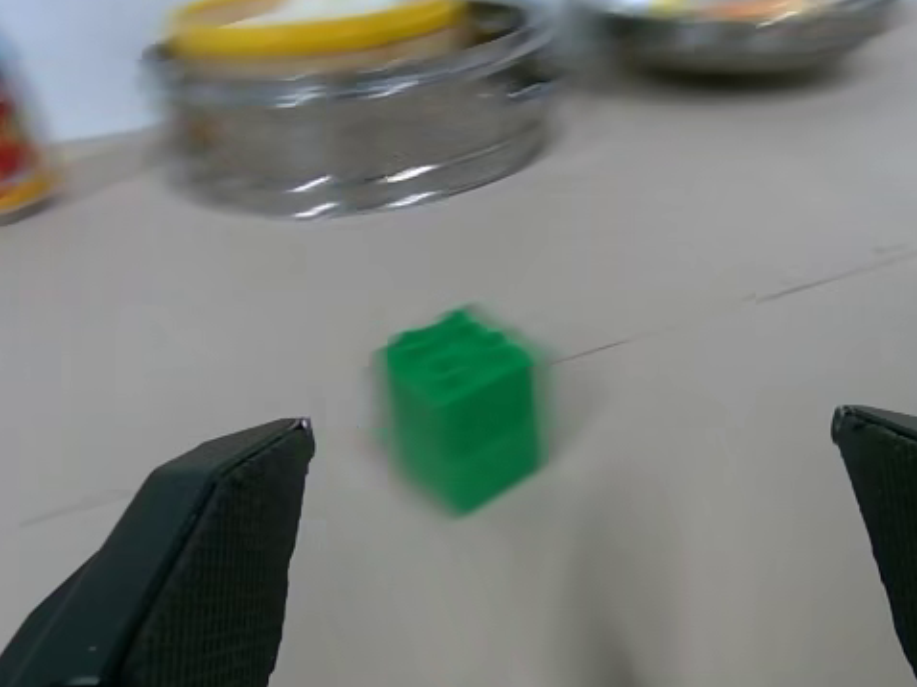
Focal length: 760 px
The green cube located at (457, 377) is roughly 0.04 meters across.
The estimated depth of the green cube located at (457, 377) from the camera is 0.19 meters.
